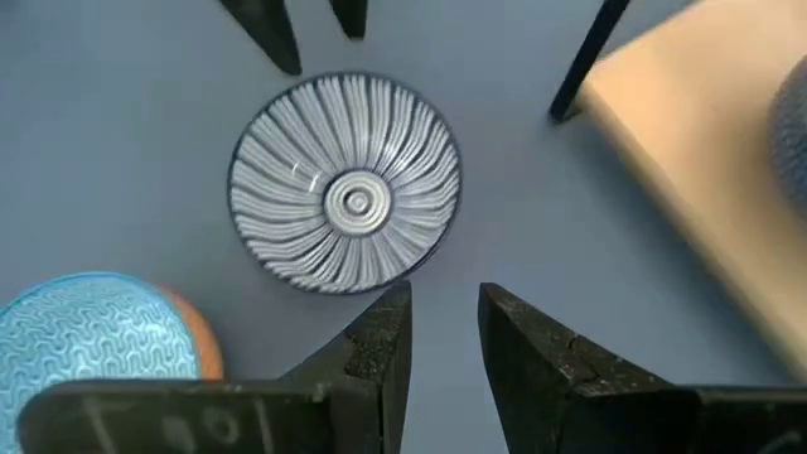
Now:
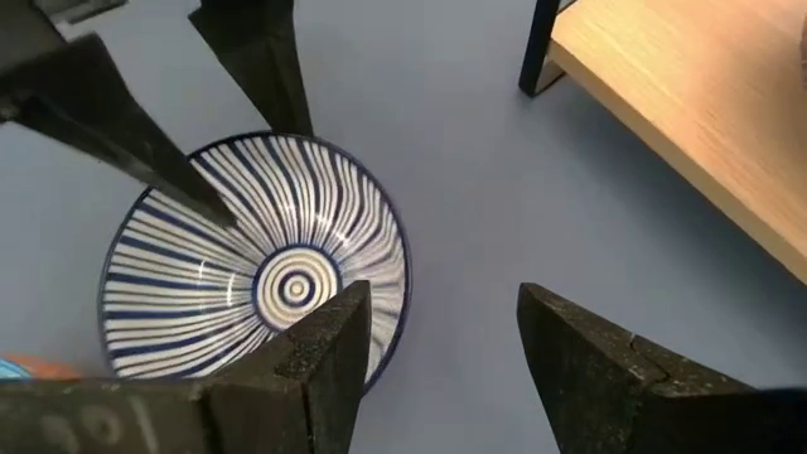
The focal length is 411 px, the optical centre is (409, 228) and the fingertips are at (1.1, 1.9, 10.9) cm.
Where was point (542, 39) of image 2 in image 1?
[577, 80]
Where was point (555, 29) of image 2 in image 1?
[587, 78]
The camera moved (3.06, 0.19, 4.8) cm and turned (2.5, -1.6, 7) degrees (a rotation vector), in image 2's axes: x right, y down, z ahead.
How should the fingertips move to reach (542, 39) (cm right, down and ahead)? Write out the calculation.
Same point in image 1: (577, 80)
Lens distortion: small
With the camera's turn undone = (577, 80) rotated by (-2.5, 1.6, -7) degrees = (570, 79)
Shift in y = 79 − 39 = 40 px
Pixels from centre = 79 − 228 = -149 px
Depth = (focal length × move down − pixels from centre × move ahead) ÷ shift = (411 × 0.19 − (-149) × 4.8) ÷ 40 = (78.09 − (-715.2)) ÷ 40 = 793.29 ÷ 40 = 19.8 cm
Right of the camera = (x − centre x) × depth ÷ focal length = (542 − 409) × 19.8 ÷ 411 = 6.4 cm
Down from the camera = (y − centre y) × depth ÷ focal length = (39 − 228) × 19.8 ÷ 411 = -9.1 cm
Offset = (right, down, depth) − fingertips = (6.4, -9.1, 19.8) − (1.1, 1.9, 10.9) = (5.3, -11.0, 8.9) cm
Would the fingertips close on that exact spot? no
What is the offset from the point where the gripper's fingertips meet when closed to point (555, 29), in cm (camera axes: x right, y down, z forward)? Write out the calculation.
Same point in image 1: (587, 78)
Lens distortion: small
With the camera's turn undone = (587, 78) rotated by (-2.5, 1.6, -7) degrees = (579, 75)
Shift in y = 75 − 29 = 46 px
Pixels from centre = 75 − 228 = -153 px
Depth = (focal length × move down − pixels from centre × move ahead) ÷ shift = (411 × 0.19 − (-153) × 4.8) ÷ 46 = (78.09 − (-734.4)) ÷ 46 = 812.49 ÷ 46 = 17.7 cm
Right of the camera = (x − centre x) × depth ÷ focal length = (555 − 409) × 17.7 ÷ 411 = 6.3 cm
Down from the camera = (y − centre y) × depth ÷ focal length = (29 − 228) × 17.7 ÷ 411 = -8.6 cm
Offset = (right, down, depth) − fingertips = (6.3, -8.6, 17.7) − (1.1, 1.9, 10.9) = (5.2, -10.5, 6.8) cm
Would the fingertips close on that exact spot? no
